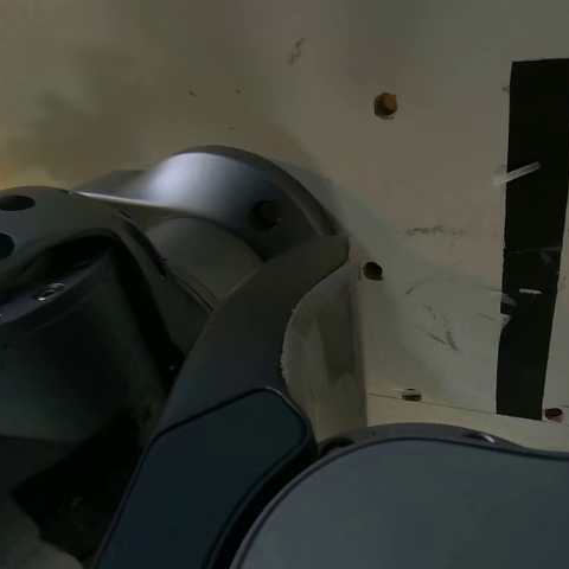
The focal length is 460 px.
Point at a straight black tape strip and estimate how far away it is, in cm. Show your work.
Pixel: (536, 237)
Edge pixels: (504, 233), (562, 239)
Apparent size = sqrt((562 - 504)^2 + (239 - 233)^2) = 58 px
Physical size: about 2.0 cm
Depth = focal length * physical size / apparent size = 460 * 2.0 / 58 = 15.9 cm
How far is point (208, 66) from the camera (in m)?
0.175
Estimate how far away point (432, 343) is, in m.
0.209
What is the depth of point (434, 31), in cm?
14.5
